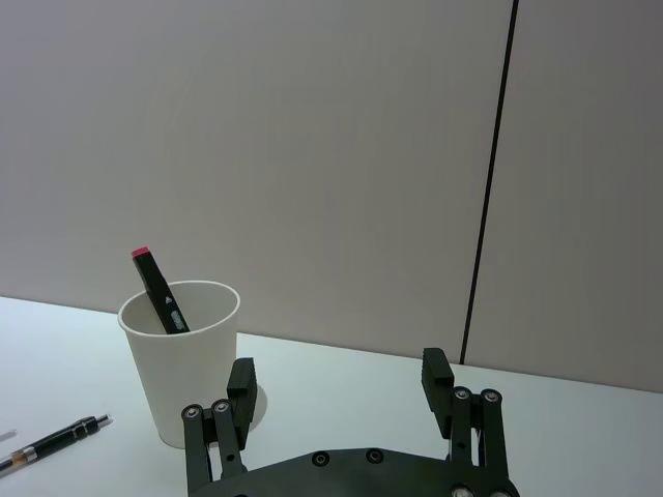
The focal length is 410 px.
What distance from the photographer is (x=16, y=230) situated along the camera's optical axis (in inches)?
20.26

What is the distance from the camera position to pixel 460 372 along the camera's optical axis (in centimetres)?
41.7

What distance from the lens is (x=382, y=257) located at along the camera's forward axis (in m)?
0.41

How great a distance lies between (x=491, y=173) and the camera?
36.0 centimetres

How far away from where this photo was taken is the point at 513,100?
334 millimetres

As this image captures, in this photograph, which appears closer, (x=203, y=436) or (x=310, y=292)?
(x=203, y=436)

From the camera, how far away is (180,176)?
0.44 meters

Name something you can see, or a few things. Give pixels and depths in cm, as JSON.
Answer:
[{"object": "slim black pen", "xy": [54, 439], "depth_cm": 32.2}]

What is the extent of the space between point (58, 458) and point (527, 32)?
49.7 cm

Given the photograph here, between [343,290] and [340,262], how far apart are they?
0.107ft

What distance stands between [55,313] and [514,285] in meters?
0.54

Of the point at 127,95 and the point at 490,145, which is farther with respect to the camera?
the point at 127,95

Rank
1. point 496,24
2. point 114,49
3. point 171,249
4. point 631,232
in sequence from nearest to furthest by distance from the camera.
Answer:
point 496,24, point 631,232, point 114,49, point 171,249

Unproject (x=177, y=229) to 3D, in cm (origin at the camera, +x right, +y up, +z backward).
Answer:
(-17.1, 2.2, -46.1)

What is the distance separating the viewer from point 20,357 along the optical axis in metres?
0.43

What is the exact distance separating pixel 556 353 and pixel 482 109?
252mm

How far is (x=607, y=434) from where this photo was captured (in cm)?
34.2

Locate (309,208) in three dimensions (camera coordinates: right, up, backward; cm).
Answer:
(-2.0, 4.1, -41.5)
